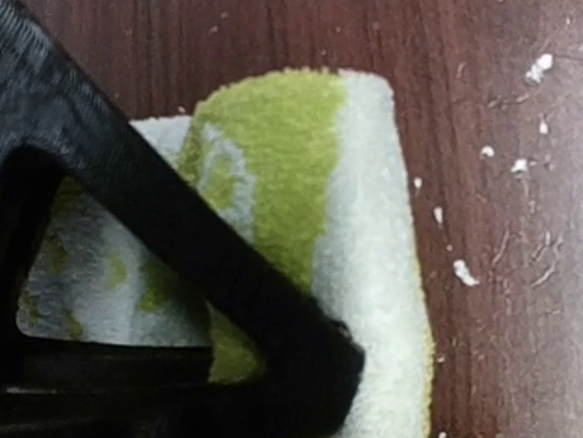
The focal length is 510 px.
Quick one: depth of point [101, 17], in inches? I'd say 5.3 in.
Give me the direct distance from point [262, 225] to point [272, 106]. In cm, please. I get 1.8 cm.
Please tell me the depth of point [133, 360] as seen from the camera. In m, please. 0.090 m, roughly.
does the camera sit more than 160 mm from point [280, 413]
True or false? False
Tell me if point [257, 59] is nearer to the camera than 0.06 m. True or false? False
